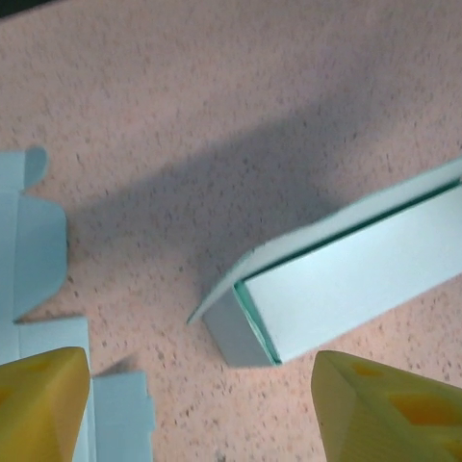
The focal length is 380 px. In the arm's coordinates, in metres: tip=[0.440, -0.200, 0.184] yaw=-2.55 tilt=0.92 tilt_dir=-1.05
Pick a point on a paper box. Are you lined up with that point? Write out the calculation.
Paper box: at (305, 288)
Going straight down, the gripper lands at: (175, 391)
Error right in the picture ≈ 0.055 m
Error up in the picture ≈ 0.042 m
Picture right, in the arm's axes = (cos(yaw), sin(yaw)) = (cos(-2.55), sin(-2.55)) = (-0.830, -0.558)
Picture up, in the arm's axes = (-sin(yaw), cos(yaw)) = (0.558, -0.830)
Move = error right · picture right + error up · picture up = 0.055 · (-0.830, -0.558) + 0.042 · (0.558, -0.830) = (-0.022, -0.066) m
Goal = tip + move = (0.440, -0.200) + (-0.022, -0.066) = (0.418, -0.266) m
Distance to move = √((-0.022)² + (-0.066)²) = 0.070 m
Lined up (within 0.02 m)? 0.070 ≥ 0.02, so no
